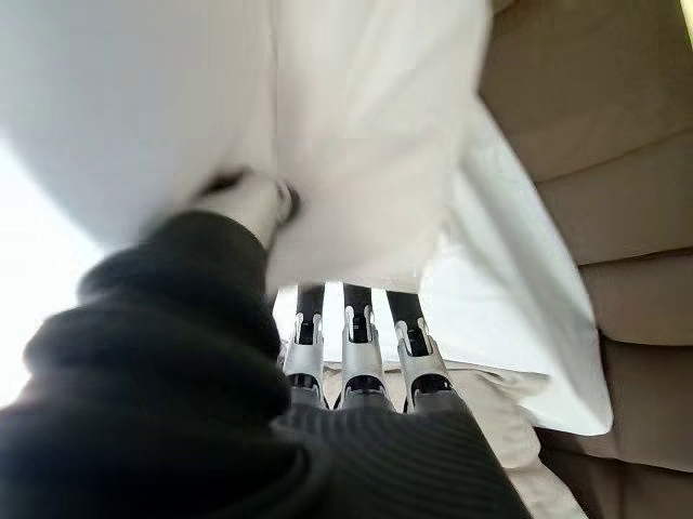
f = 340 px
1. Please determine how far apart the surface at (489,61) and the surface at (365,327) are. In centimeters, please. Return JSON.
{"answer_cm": 34.1}
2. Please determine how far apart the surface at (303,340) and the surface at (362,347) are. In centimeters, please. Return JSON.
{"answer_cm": 1.9}
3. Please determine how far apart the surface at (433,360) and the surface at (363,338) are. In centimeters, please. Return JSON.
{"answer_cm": 2.3}
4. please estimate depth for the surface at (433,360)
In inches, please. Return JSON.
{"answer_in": 4.0}
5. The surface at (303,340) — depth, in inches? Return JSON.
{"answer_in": 4.3}
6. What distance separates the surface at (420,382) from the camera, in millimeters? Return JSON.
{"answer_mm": 96}
